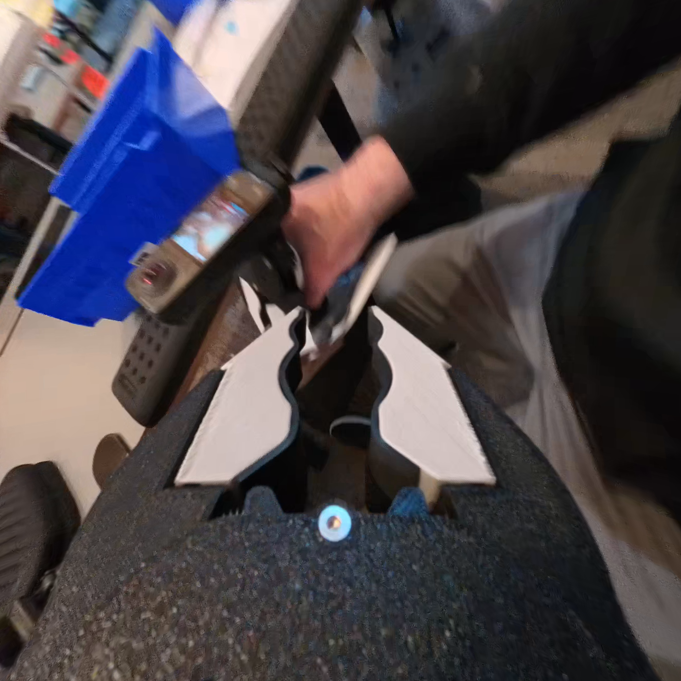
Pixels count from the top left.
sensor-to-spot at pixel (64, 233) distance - 64 centimeters
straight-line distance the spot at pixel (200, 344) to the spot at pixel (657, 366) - 40 centimeters
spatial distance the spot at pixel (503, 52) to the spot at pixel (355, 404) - 100 centimeters
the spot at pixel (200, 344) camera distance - 35 centimeters
